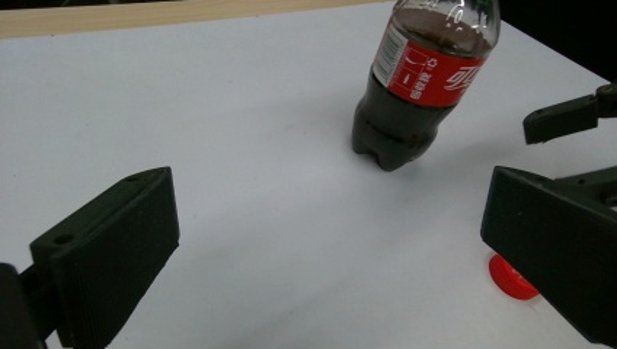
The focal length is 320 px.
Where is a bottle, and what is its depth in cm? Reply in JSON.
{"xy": [440, 38], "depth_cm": 16.7}
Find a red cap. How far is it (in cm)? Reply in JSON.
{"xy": [511, 281], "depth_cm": 19.1}
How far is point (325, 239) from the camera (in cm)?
19.6
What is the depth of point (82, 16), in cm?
30.9
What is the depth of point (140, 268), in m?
0.073
